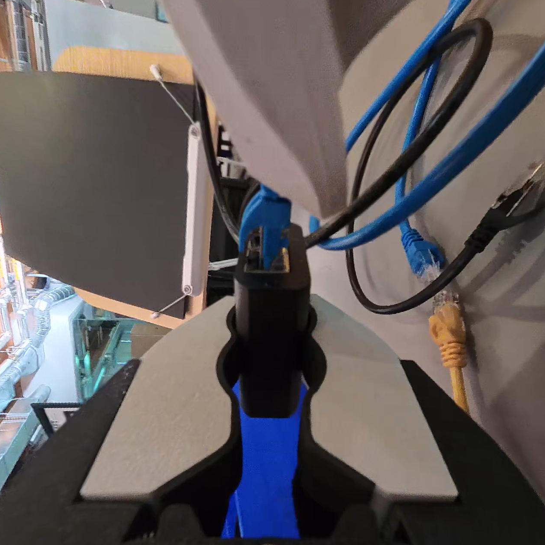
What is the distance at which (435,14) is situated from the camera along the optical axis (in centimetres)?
23.3

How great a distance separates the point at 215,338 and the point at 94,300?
0.524 metres

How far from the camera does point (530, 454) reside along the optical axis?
131 mm

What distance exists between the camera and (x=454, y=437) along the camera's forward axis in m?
0.067

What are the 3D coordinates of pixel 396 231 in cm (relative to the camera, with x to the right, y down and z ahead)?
(8.5, -2.5, 24.5)

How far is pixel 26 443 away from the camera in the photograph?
431.8 cm

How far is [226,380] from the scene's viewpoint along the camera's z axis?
3.73 inches

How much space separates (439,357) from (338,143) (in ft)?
0.556

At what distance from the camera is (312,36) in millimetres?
45

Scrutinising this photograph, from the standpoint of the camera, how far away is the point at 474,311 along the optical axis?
6.71 inches

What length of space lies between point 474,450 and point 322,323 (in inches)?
2.06

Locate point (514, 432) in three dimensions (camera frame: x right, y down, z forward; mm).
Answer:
(104, 70, 139)

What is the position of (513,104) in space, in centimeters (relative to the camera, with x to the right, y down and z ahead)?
(5.8, -3.8, 9.0)

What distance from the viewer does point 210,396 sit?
78 mm

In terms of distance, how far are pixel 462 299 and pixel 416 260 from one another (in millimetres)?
32

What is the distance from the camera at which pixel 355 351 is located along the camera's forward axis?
0.308ft

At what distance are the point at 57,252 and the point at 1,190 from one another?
0.170m
